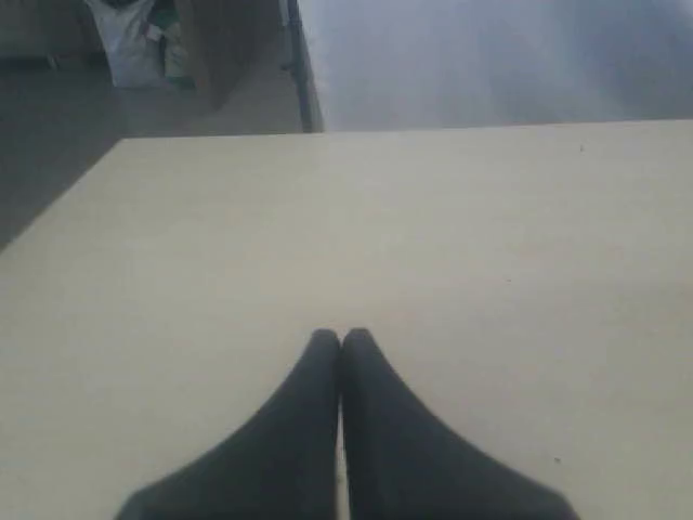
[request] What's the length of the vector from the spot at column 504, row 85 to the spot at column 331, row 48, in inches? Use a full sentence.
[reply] Measured in 3D, the distance from the spot at column 504, row 85 to the spot at column 331, row 48 is 14.2 inches.
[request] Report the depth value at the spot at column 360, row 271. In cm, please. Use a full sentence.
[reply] The spot at column 360, row 271 is at a depth of 44.6 centimetres.
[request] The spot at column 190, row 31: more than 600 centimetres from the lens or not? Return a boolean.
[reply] False
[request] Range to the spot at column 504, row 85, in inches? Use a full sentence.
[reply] From the viewpoint of this photo, the spot at column 504, row 85 is 43.4 inches away.
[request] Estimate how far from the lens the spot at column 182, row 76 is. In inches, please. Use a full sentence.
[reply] In this image, the depth of the spot at column 182, row 76 is roughly 112.5 inches.
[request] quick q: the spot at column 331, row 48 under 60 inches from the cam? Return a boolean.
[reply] True
